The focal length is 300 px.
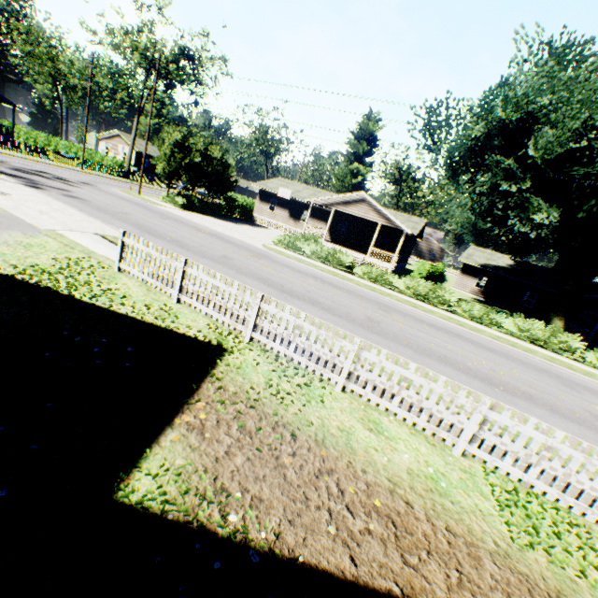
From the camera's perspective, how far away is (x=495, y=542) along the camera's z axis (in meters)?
4.13

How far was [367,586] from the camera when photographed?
10.3 feet

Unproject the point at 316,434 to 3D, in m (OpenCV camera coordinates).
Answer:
(0.29, 2.29, 5.08)

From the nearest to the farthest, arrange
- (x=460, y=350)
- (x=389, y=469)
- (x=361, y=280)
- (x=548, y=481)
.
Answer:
(x=389, y=469)
(x=548, y=481)
(x=460, y=350)
(x=361, y=280)

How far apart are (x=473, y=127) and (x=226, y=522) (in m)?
23.7

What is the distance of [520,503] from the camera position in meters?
5.02

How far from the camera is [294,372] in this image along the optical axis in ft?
22.2

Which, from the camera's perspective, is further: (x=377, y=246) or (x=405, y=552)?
(x=377, y=246)

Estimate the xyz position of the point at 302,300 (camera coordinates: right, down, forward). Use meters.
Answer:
(0.14, 0.06, 12.38)

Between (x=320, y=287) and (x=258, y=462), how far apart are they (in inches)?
469

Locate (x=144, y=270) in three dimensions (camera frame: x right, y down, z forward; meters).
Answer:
(-5.02, -0.92, 9.70)

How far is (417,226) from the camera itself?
3369 cm

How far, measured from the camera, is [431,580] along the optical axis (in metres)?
3.39

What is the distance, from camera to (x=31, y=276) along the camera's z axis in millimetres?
7027

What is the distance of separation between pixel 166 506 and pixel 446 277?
199ft

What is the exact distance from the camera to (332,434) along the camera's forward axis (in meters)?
5.20

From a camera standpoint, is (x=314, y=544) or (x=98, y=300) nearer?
(x=314, y=544)

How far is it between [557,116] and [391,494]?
21158 millimetres

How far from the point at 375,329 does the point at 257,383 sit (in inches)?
272

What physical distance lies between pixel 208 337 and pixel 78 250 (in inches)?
245

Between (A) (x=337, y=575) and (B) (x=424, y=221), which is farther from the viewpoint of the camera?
(B) (x=424, y=221)

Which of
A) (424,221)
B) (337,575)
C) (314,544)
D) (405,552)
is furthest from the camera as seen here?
(424,221)

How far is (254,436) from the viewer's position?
4598 millimetres
